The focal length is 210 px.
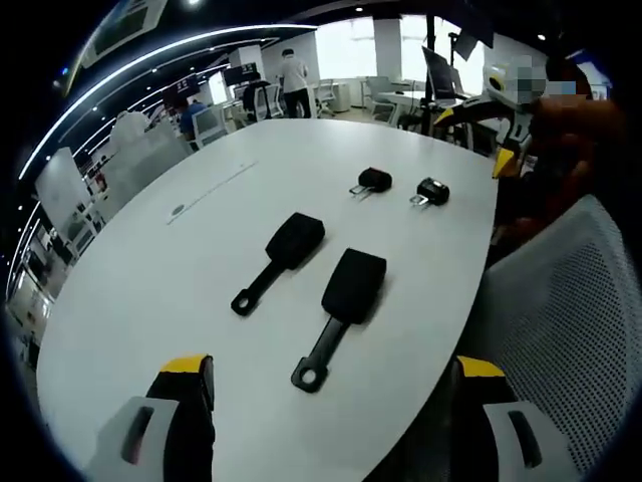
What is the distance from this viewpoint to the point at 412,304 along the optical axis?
212 millimetres

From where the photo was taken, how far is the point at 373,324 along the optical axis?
205 mm

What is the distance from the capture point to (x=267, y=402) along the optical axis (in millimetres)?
161

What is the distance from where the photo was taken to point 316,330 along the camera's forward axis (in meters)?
0.207

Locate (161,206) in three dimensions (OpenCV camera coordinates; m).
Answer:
(-0.512, -0.152, 0.473)

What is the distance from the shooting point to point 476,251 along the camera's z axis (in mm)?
246

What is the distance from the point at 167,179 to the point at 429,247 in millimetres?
950

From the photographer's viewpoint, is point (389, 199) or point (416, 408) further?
point (389, 199)

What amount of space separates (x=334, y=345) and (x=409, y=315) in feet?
0.272

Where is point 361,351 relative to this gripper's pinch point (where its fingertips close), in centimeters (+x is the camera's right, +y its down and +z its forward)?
(2.5, 3.2, 7.2)

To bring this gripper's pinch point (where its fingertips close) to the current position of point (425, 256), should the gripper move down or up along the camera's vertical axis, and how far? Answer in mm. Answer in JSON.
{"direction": "up", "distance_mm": 59}

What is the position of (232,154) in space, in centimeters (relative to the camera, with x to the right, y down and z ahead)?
(-35.2, -36.5, 63.1)

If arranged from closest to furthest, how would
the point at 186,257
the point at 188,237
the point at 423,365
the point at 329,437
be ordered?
the point at 329,437 → the point at 423,365 → the point at 186,257 → the point at 188,237

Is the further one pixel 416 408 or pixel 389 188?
pixel 389 188

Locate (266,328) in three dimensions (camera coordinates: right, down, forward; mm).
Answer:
(-70, 78, 214)

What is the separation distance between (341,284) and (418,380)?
0.122 m

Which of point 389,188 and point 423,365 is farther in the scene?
point 389,188

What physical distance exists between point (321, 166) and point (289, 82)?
9.911ft

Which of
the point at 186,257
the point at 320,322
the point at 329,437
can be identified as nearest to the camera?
the point at 329,437

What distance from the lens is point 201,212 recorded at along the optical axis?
394 millimetres

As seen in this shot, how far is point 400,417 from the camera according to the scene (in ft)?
0.460

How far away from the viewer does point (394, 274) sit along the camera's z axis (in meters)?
0.240

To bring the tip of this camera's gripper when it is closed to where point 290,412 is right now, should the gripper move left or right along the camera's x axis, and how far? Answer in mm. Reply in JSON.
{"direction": "left", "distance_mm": 41}

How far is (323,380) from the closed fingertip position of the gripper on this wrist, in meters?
0.080

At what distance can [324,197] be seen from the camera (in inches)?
14.11

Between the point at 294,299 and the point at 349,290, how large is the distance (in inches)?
2.69

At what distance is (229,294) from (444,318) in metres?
0.257
